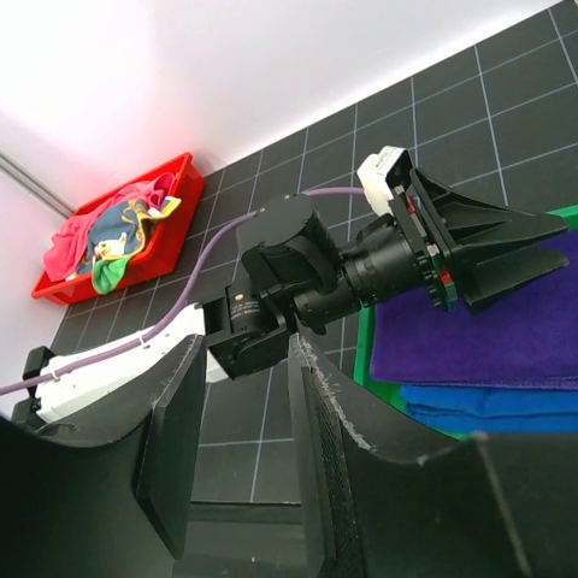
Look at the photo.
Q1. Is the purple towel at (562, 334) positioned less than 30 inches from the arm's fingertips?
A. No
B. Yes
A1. B

